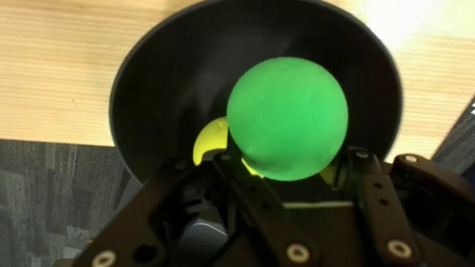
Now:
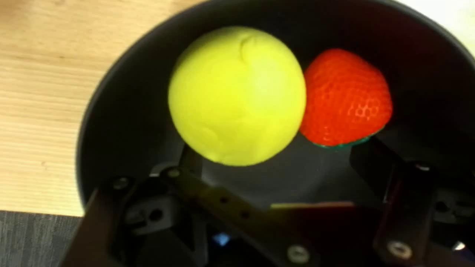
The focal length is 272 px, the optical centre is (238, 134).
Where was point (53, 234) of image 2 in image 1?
[71, 187]
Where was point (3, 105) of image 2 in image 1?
[37, 51]
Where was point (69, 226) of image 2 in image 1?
[84, 180]
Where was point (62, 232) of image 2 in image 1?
[78, 185]
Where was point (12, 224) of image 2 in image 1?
[32, 178]
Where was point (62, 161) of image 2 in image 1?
[88, 99]
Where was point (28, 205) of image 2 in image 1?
[63, 137]
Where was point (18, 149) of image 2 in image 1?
[52, 89]
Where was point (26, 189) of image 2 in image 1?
[60, 123]
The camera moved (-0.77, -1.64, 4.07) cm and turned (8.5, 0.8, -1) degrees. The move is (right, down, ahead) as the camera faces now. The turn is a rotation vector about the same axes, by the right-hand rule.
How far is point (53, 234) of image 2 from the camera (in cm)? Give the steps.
In image 1: (71, 187)
Lens distortion: small
Without the rotation = (71, 187) rotated by (-8.5, -0.8, 1) degrees = (57, 228)
Shift in y = 228 - 234 = -6 px, too small to triangulate
Depth ~ 141.6 cm
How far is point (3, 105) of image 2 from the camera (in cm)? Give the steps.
In image 1: (37, 51)
Lens distortion: small
Without the rotation = (37, 51) rotated by (-8.5, -0.8, 1) degrees = (39, 89)
Shift in x = 39 - 3 = 36 px
Pixels from centre = 39 - 238 = -199 px
Depth = (focal length * move right - pixels from centre * move ahead) / shift = (272 * (-0.77) - (-199) * 4.07) / 36 = (-209.44 - (-809.93)) / 36 = 600.49 / 36 = 16.7 cm
